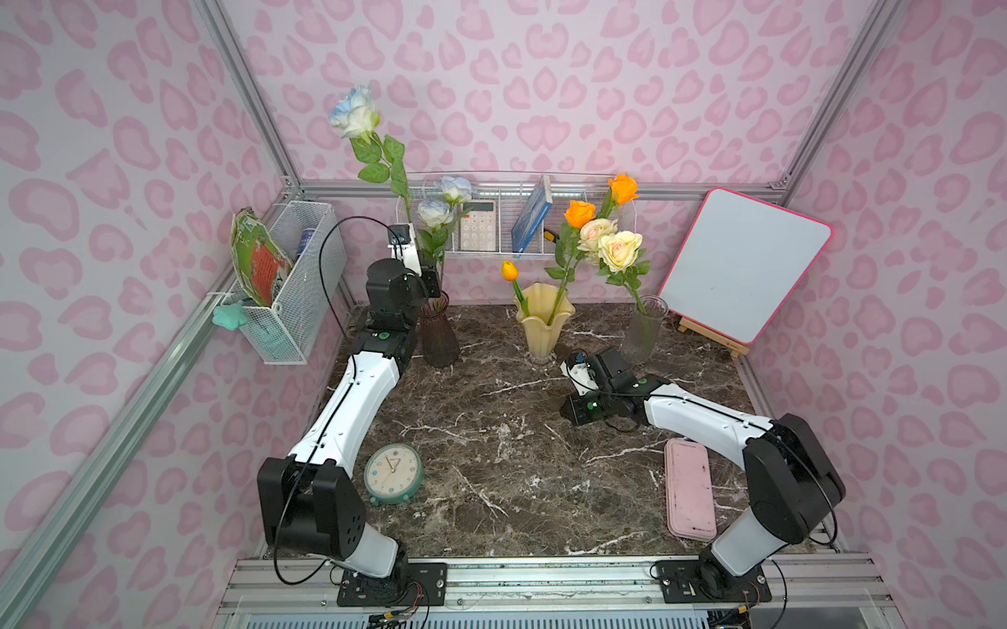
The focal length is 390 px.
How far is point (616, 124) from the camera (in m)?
0.879
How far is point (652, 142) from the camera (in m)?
0.911
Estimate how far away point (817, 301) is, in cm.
91.3
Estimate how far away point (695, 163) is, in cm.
94.2
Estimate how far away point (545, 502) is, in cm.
84.9
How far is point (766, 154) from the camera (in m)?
0.926
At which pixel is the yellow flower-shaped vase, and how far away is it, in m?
(541, 334), 0.940 m
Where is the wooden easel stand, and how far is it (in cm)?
(735, 349), 108.0 cm
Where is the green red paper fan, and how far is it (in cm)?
(260, 263), 76.9 cm
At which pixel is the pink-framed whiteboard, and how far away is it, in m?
(734, 269), 0.926 m
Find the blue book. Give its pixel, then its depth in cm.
(529, 221), 91.3 cm
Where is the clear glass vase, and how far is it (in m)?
(650, 310), 1.004 m
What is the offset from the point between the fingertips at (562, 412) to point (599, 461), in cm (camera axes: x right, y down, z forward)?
8.7, 11.6, 1.5
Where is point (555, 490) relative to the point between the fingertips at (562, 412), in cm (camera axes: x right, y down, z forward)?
-1.9, 16.7, -2.8
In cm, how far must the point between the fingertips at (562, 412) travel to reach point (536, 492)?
18.4
